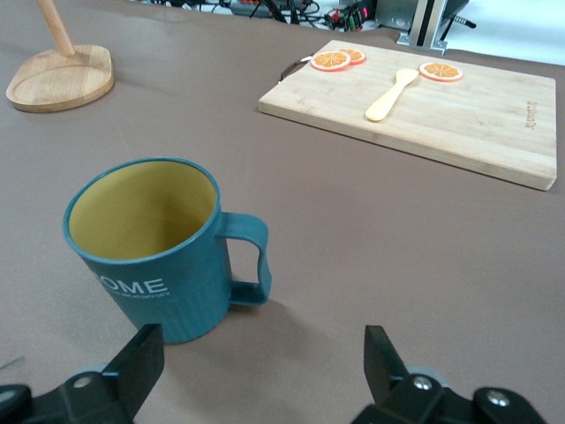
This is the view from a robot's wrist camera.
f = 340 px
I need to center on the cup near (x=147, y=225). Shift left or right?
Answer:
left
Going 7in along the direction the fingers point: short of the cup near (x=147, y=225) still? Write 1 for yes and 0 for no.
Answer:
0
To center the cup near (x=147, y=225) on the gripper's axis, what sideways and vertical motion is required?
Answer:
3.5in left / 1.9in up
